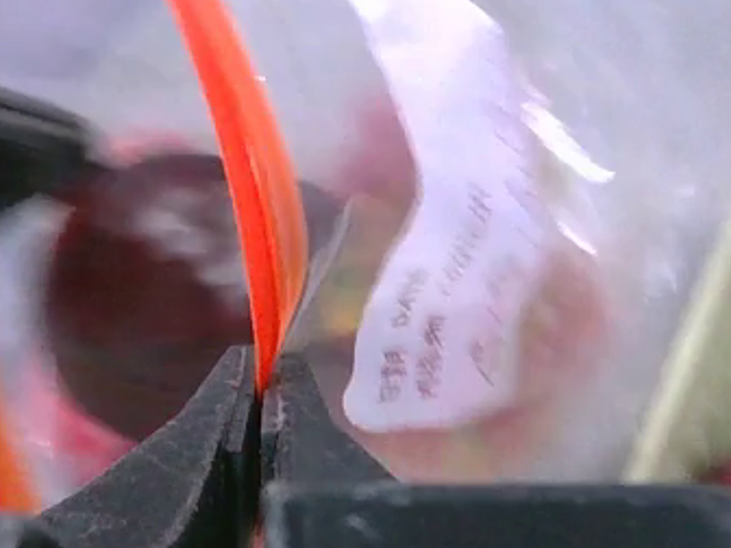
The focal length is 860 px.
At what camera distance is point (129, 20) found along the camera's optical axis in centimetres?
59.6

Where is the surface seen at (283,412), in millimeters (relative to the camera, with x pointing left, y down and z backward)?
(10, 18, -108)

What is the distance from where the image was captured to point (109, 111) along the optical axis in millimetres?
571

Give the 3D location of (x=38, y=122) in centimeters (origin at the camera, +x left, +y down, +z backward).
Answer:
(7.8, -3.6, -19.7)

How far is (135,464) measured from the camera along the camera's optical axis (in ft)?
0.299

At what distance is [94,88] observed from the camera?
1.929 ft

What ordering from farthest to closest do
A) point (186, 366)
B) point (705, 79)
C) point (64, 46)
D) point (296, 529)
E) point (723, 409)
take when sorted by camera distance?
point (64, 46)
point (705, 79)
point (723, 409)
point (186, 366)
point (296, 529)

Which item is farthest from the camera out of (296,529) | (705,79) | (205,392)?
(705,79)

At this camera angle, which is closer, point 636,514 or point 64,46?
point 636,514

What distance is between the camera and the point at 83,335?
20.3 cm

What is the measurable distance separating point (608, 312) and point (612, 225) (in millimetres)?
40

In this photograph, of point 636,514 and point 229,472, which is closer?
point 636,514

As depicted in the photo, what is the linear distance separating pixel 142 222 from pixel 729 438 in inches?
9.35

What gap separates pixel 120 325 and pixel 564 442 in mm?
217

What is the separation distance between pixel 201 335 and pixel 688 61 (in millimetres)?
294

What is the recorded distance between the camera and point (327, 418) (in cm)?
10.8

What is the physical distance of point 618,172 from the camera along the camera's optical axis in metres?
0.393

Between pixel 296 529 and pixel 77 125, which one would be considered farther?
pixel 77 125

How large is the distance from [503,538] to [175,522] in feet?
0.155

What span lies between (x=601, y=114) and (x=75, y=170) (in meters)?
0.275

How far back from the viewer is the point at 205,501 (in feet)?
0.264

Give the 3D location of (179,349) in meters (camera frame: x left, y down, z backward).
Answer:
(0.043, 0.017, -0.197)

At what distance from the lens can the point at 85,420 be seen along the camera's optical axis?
0.671ft
